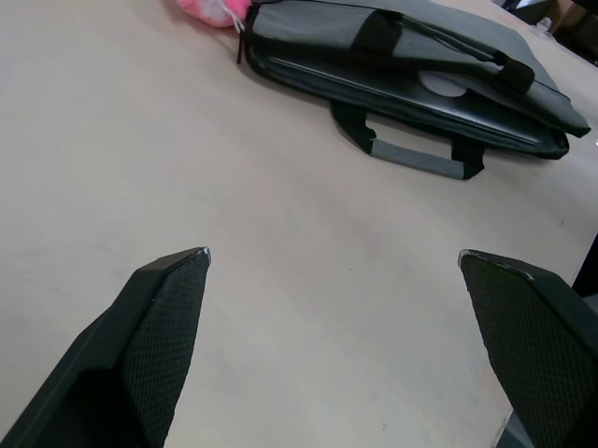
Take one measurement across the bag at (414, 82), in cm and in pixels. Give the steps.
True size: about 37.2 cm
Opposite edges: (242, 35), (589, 130)
Size in the image = sqrt((589 - 242)^2 + (130 - 35)^2) = 360 px
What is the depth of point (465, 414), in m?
0.209
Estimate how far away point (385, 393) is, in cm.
20.7
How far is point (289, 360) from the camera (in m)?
0.207
